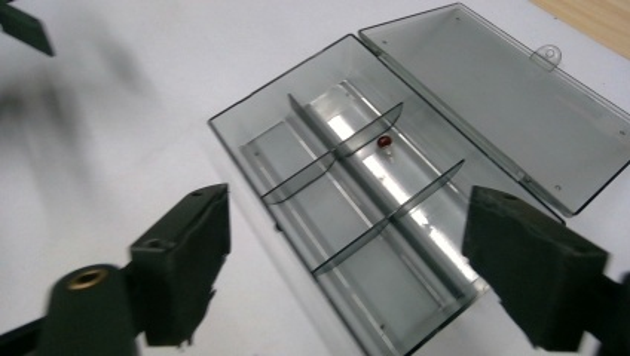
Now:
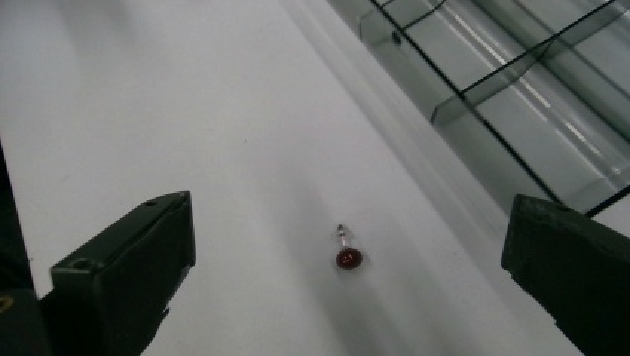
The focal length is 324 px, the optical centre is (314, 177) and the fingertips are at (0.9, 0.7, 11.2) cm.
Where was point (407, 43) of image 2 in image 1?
[297, 207]
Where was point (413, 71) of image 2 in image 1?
[301, 230]
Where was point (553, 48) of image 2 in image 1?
[398, 214]
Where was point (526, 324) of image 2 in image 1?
out of view
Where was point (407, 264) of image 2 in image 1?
out of view
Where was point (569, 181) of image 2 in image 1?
[414, 315]
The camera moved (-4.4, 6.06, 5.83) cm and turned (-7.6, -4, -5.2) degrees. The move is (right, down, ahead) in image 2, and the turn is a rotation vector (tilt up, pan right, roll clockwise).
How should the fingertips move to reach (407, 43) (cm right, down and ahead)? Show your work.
Match in image 1: (297, 207)
Lens distortion: small
Corrected for the turn = (297, 207) rotated by (7.6, 4, 5.2) degrees = (319, 163)
Parallax in y = 163 - 43 = 120 px
Pixels from centre = 163 - 177 = -14 px
Depth = (focal length · move down - pixels from centre · move ahead) / parallax = (324 · 6.06 - (-14) · 5.83) / 120 = (1963.44 - (-81.62)) / 120 = 2045.06 / 120 = 17.0 cm
Right of the camera = (x - centre x) · depth / focal length = (407 - 314) · 17.0 / 324 = 4.9 cm
Down from the camera = (y - centre y) · depth / focal length = (43 - 177) · 17.0 / 324 = -7.0 cm
From the fingertips = (right, down, depth) - fingertips = (4.9, -7.0, 17.0) - (0.9, 0.7, 11.2) = (4.0, -7.7, 5.8) cm
If I closed now, would that point be between the fingertips? no
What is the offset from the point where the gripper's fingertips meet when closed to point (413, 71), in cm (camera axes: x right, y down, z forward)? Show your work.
Match in image 1: (301, 230)
Lens distortion: small
Corrected for the turn = (301, 230) rotated by (7.6, 4, 5.2) degrees = (321, 186)
Parallax in y = 186 - 71 = 115 px
Pixels from centre = 186 - 177 = 9 px
Depth = (focal length · move down - pixels from centre · move ahead) / parallax = (324 · 6.06 - 9 · 5.83) / 115 = (1963.44 - 52.47) / 115 = 1910.97 / 115 = 16.6 cm
Right of the camera = (x - centre x) · depth / focal length = (413 - 314) · 16.6 / 324 = 5.1 cm
Down from the camera = (y - centre y) · depth / focal length = (71 - 177) · 16.6 / 324 = -5.4 cm
From the fingertips = (right, down, depth) - fingertips = (5.1, -5.4, 16.6) - (0.9, 0.7, 11.2) = (4.2, -6.1, 5.4) cm
If I closed now, would that point be between the fingertips? no
